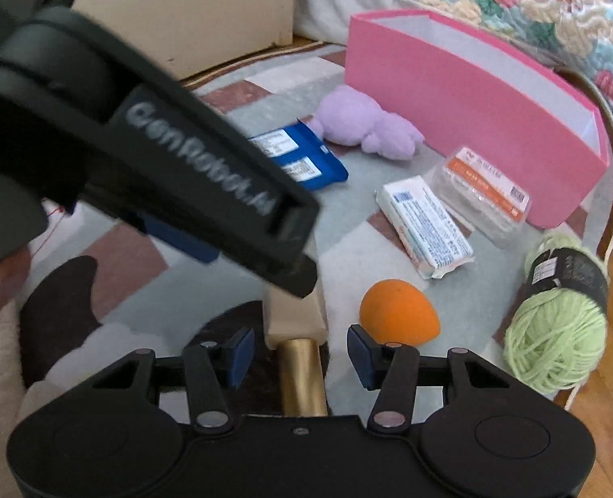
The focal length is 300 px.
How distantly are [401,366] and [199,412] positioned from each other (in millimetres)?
56

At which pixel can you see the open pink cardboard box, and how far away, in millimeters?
[463,119], 230 millimeters

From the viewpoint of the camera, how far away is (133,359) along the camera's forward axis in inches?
2.97

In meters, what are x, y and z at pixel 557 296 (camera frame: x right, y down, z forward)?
(0.165, 0.029, 0.143)

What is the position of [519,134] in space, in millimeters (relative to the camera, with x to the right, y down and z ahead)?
(183, -101, 196)

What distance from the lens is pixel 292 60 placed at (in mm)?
380

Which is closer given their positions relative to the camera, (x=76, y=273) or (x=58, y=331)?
(x=58, y=331)

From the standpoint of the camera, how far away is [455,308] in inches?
7.55

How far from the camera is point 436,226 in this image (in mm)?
203

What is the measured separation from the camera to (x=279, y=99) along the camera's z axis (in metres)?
0.315

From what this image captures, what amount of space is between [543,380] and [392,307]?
12.3 centimetres

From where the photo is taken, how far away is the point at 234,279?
0.641 feet

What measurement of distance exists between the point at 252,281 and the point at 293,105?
21.6cm

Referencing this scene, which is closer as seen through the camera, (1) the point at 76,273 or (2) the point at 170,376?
(2) the point at 170,376

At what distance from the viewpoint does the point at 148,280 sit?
190 millimetres

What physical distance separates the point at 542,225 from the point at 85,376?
409 millimetres

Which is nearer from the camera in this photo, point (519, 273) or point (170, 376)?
point (170, 376)

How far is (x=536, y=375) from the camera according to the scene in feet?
0.467
